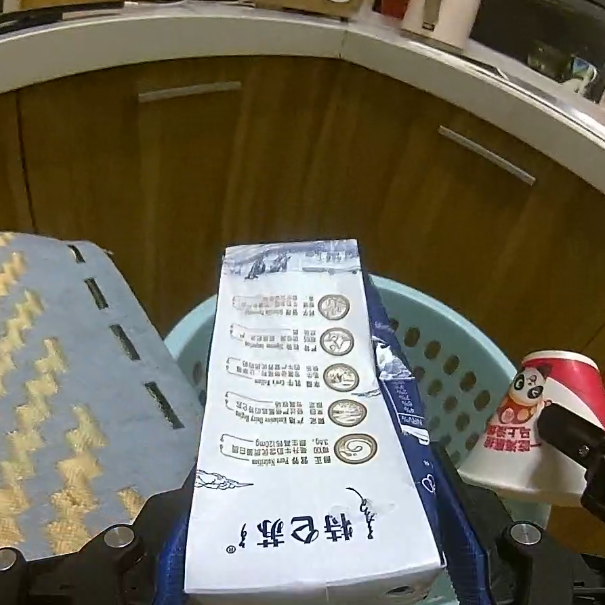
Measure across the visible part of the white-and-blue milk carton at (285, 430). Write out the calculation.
Actual size ≈ 5.8 cm
Edge pixels: (201, 430), (425, 430)
Size in pixels = 425 − 201 = 224 px
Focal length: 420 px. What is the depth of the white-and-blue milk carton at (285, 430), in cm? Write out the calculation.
Distance = focal length × actual size / size in pixels = 420 × 5.8 / 224 = 10.9 cm
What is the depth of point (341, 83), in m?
0.54
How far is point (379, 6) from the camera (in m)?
0.88
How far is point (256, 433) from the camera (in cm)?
10.4
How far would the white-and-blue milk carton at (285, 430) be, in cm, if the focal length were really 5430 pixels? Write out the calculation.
Distance = focal length × actual size / size in pixels = 5430 × 5.8 / 224 = 140.6 cm
